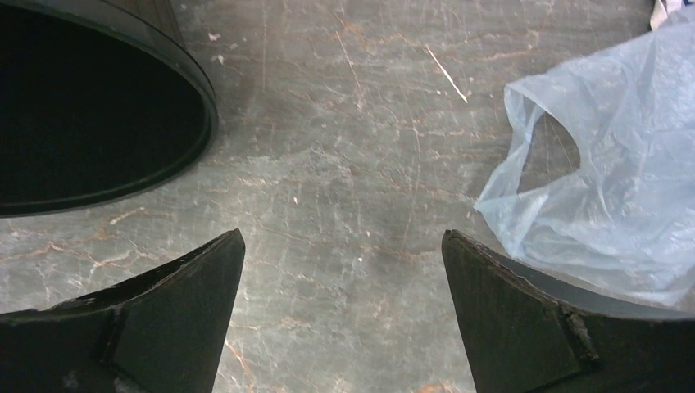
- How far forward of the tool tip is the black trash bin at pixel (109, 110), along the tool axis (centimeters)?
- 19.0 cm
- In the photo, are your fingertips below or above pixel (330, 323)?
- Above
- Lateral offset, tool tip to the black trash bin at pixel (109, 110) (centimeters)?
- 22.0 cm to the left
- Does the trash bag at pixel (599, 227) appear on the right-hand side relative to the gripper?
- Yes
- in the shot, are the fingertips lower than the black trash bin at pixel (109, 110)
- Yes
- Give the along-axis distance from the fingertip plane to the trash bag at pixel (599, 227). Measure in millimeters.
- 57 mm
